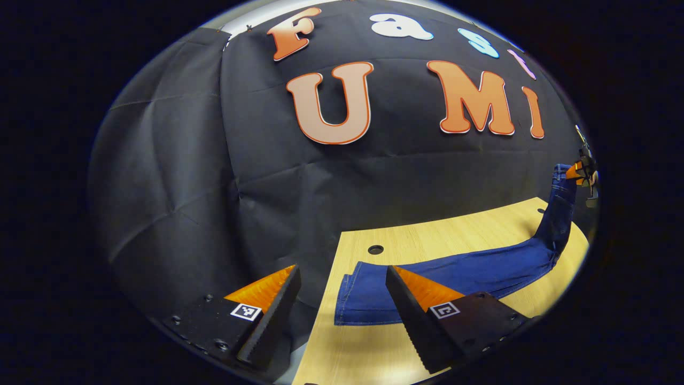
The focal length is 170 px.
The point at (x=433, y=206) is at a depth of 62 centimeters.
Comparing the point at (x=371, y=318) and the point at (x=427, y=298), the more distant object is the point at (x=371, y=318).
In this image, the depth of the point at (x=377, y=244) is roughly 61 centimeters.
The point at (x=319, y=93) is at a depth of 48 centimeters.
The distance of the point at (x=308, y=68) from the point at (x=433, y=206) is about 76 centimeters.
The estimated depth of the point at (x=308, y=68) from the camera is 43 centimeters.
